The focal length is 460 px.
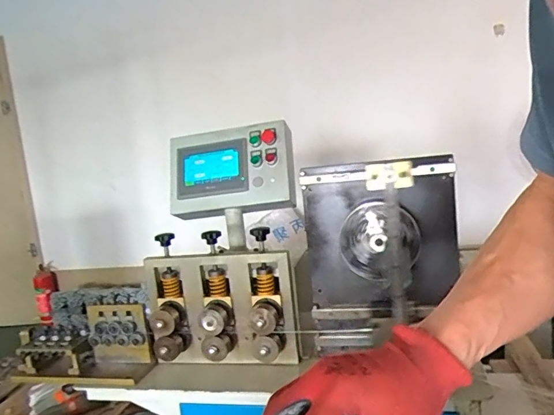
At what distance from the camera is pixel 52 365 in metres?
1.139

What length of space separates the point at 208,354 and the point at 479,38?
218.4 centimetres

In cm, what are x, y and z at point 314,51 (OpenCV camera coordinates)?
(17.3, -72.6, 212.4)

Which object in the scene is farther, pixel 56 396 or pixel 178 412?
pixel 56 396

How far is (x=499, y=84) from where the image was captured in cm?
256.0

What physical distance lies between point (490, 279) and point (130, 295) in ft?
8.297

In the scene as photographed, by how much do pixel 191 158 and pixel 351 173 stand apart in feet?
1.448

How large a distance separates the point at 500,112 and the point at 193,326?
2255mm

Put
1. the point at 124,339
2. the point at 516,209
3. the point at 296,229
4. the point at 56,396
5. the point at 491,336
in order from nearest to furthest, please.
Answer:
1. the point at 491,336
2. the point at 516,209
3. the point at 124,339
4. the point at 56,396
5. the point at 296,229

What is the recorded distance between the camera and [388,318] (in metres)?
0.936

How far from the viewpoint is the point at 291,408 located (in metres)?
0.315

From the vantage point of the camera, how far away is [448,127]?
2472 mm

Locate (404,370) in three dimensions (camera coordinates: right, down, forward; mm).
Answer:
(88, 113, 316)

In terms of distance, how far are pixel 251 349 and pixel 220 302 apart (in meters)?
0.139

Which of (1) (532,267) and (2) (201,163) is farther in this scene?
(2) (201,163)

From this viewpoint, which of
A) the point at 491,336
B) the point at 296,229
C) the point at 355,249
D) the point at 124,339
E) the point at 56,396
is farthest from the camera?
the point at 296,229

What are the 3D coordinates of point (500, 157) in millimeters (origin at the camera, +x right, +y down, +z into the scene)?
(1288, -292, 2638)

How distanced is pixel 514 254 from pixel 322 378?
20.2 cm

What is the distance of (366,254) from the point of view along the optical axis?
0.997 meters

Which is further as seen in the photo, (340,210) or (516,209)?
(340,210)

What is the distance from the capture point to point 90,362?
44.29 inches

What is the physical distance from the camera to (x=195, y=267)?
3.581 feet

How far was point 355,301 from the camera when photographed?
3.442ft
